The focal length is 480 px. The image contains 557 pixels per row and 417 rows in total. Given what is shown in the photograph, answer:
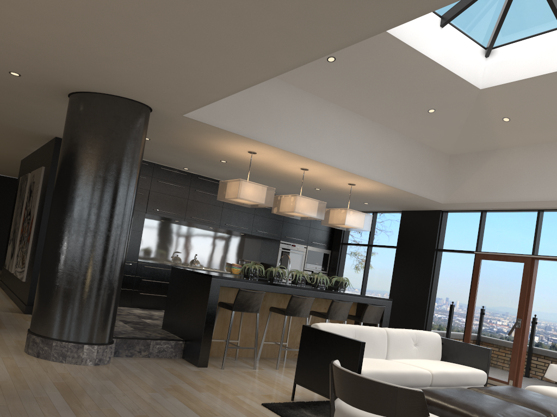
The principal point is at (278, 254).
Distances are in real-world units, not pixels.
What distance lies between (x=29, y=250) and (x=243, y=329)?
12.7ft

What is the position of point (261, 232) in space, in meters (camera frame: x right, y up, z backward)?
(-0.33, 0.44, -9.55)

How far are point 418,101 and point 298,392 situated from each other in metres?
4.09

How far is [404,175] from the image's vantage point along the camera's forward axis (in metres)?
7.32

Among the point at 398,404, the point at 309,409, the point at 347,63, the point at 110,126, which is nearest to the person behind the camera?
the point at 398,404

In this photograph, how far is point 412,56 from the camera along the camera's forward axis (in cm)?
551

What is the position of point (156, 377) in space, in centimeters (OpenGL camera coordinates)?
(-121, -122, -476)

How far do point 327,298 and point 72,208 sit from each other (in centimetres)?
341

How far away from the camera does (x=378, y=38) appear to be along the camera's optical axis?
521 centimetres

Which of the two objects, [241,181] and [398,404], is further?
[241,181]

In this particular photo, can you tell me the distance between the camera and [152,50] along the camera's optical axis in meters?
3.63

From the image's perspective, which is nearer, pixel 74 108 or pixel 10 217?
pixel 74 108

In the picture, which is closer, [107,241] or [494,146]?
[107,241]

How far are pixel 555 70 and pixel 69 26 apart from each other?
5.03 metres

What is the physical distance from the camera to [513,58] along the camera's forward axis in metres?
5.78

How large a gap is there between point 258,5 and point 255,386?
142 inches

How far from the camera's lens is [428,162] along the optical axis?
7.63 meters

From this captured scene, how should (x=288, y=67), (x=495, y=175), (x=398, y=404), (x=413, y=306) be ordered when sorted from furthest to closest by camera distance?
(x=413, y=306) > (x=495, y=175) > (x=288, y=67) > (x=398, y=404)

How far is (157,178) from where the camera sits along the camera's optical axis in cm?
827

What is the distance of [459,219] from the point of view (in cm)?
831

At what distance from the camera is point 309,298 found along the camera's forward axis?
6203 millimetres

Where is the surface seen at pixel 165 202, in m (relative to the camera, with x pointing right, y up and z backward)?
(-1.98, 0.90, -8.37)

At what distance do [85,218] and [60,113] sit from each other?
6.22 feet
